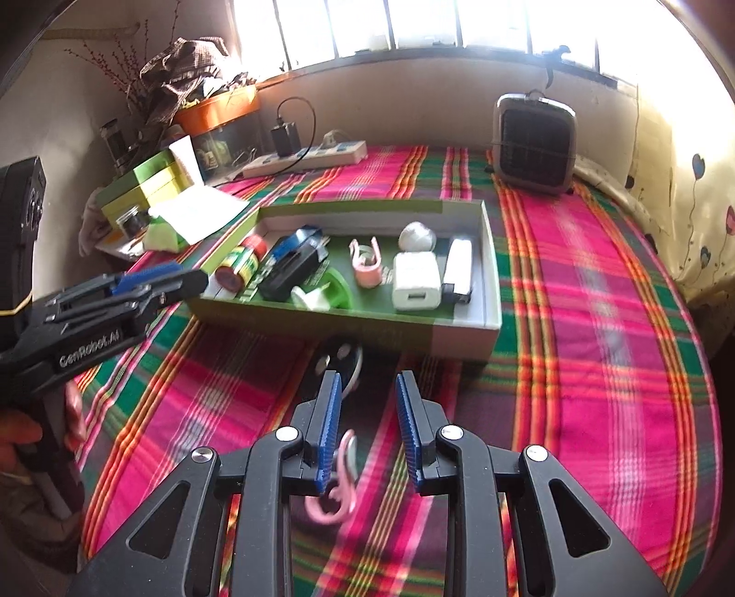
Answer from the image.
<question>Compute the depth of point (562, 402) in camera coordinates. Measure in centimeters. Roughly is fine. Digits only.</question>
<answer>13</answer>
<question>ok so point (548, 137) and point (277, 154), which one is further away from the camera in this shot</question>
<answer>point (277, 154)</answer>
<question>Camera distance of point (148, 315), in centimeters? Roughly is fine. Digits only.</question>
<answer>11</answer>
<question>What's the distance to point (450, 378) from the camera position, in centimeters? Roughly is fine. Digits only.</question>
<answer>16</answer>
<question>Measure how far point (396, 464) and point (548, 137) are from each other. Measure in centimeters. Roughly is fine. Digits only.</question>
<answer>39</answer>
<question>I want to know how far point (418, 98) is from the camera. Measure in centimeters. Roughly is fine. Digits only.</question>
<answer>46</answer>
